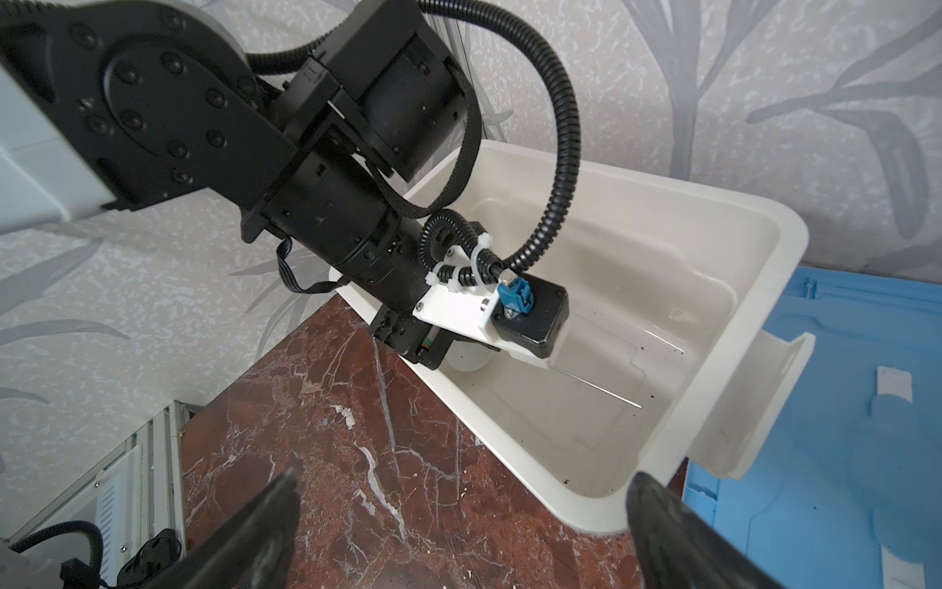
Which sideways direction, right or left, would bring the gripper nearer to the blue lid at pixel x=839, y=492 as the camera sees it?
right
Rotating the image by a half turn, which half holds the blue lid at pixel x=839, y=492, right or left?
left
